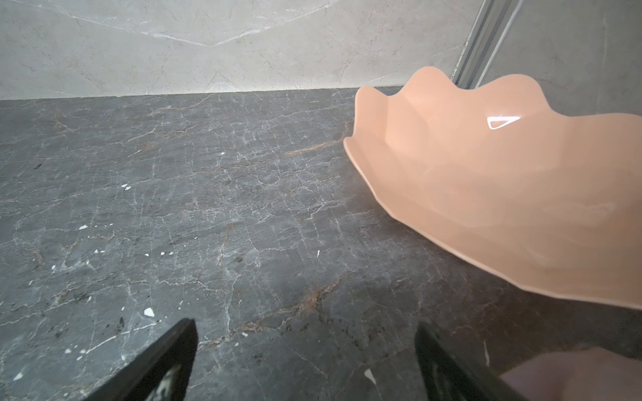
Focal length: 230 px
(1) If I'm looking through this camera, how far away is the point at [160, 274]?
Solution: roughly 18.7 cm
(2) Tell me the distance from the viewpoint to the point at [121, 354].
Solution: roughly 15.2 cm
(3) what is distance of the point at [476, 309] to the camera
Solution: roughly 16.5 cm
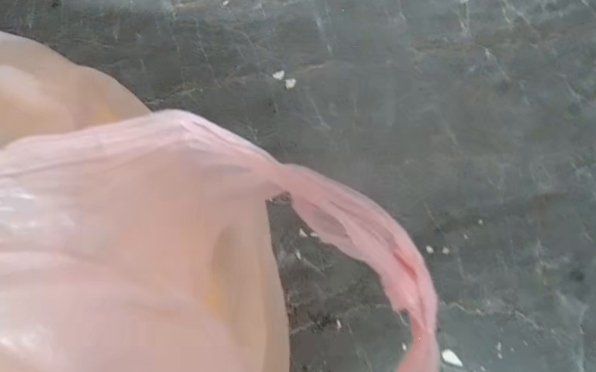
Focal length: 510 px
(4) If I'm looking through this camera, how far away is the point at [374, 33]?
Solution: roughly 28.0 cm
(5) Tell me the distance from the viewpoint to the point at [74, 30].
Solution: roughly 26.4 cm
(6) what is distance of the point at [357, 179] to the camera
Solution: roughly 25.7 cm
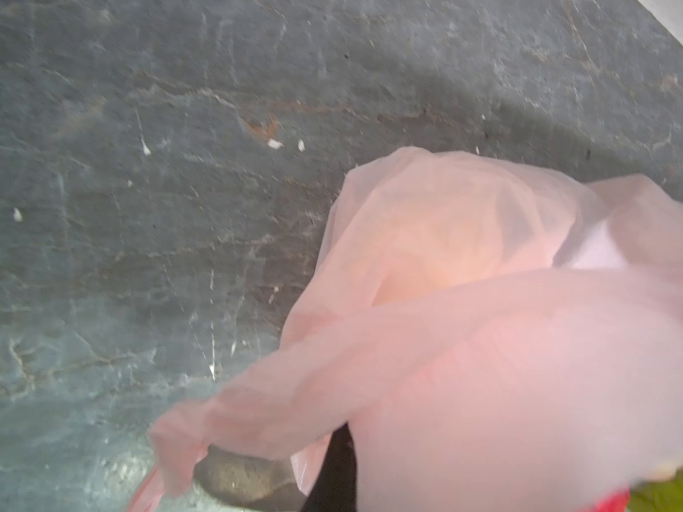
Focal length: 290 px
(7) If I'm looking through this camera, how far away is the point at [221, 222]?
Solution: roughly 15.1 cm
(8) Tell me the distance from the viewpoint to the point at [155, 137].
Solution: roughly 14.3 cm
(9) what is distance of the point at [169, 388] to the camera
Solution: roughly 14.5 cm
